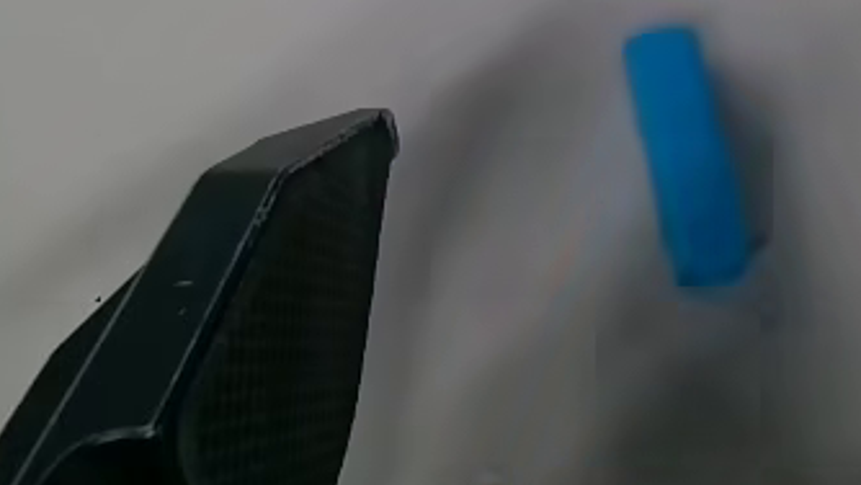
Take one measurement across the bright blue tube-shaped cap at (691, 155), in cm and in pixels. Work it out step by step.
Real span ≈ 1.1 cm
Endpoints: (649, 165), (729, 147)
Span in the image = sqrt((729 - 649)^2 + (165 - 147)^2) = 82 px
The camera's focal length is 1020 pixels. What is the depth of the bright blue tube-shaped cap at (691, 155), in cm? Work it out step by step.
Distance from the camera = focal length * real span / span in the image = 1020 * 1.1 / 82 = 13.7 cm
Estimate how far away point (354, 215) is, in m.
0.091
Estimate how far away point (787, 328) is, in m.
0.117
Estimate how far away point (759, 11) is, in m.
0.143
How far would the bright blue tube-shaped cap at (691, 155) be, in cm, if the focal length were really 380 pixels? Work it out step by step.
Distance from the camera = focal length * real span / span in the image = 380 * 1.1 / 82 = 5.1 cm
